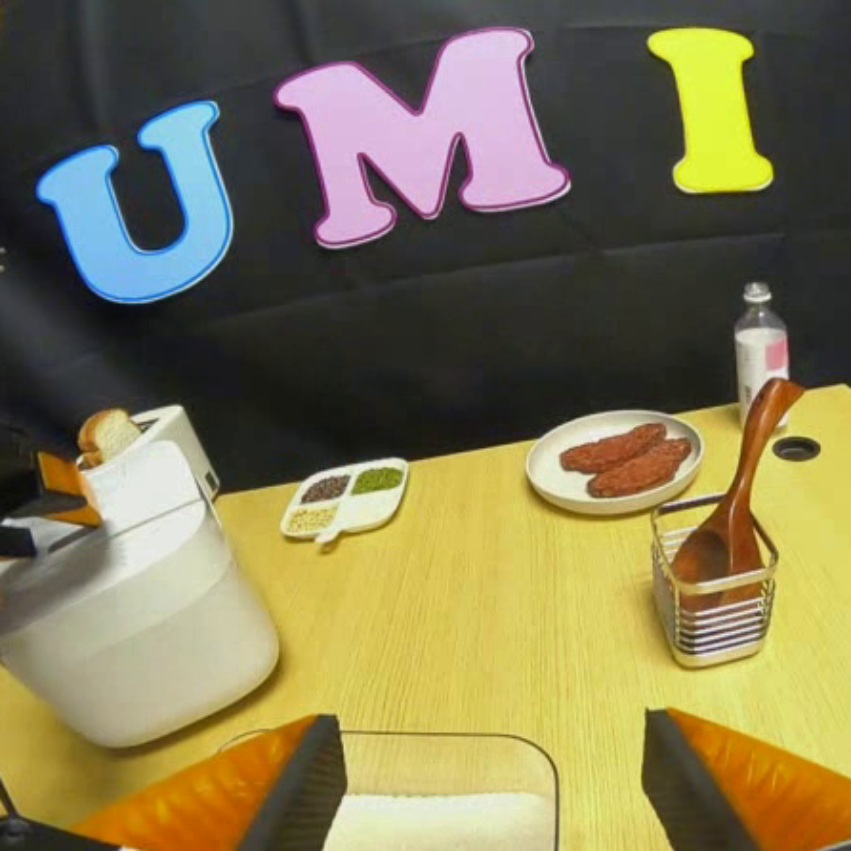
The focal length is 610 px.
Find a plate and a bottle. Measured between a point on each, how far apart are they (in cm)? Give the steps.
Plate: pixel (554, 483), depth ≈ 68.3 cm
Bottle: pixel (758, 325), depth ≈ 62.3 cm
Offset in the image plane ≈ 30.6 cm
Depth offset = 68.3 − 62.3 = 6.0 cm
Total distance = √(offset in the image plane² + depth offset²) = √(30.6² + 6.0²) = 31.2 cm
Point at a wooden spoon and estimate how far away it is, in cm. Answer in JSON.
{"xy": [724, 550], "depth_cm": 40.9}
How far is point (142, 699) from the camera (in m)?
0.381
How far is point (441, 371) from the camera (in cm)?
87.3
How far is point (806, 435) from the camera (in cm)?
65.8
